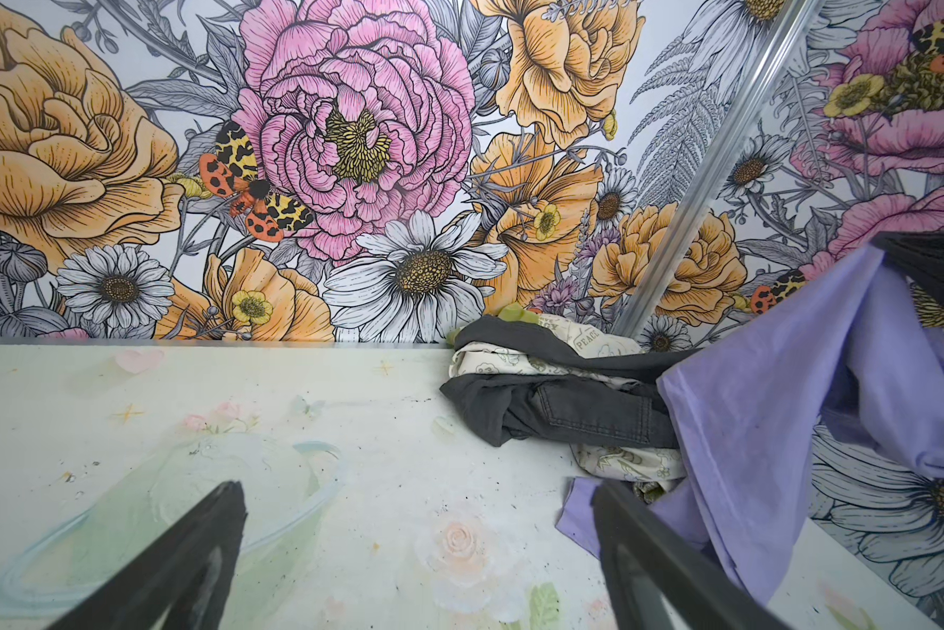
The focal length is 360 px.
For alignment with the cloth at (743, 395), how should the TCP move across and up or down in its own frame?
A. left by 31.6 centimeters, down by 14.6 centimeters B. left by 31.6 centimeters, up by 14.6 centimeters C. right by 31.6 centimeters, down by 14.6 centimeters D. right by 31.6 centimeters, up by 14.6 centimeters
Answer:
C
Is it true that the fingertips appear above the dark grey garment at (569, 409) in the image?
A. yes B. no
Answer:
B
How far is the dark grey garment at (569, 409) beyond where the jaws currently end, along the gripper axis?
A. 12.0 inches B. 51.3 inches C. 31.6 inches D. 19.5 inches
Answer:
A
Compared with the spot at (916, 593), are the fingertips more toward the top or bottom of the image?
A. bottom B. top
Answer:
B
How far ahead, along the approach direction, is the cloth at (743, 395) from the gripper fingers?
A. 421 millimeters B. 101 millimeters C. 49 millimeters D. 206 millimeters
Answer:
D
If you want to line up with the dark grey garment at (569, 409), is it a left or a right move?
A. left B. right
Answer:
B
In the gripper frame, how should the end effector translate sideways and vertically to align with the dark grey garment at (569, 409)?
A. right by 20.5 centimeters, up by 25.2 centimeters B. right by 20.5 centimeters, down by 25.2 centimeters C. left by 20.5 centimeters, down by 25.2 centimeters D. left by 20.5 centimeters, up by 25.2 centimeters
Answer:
B
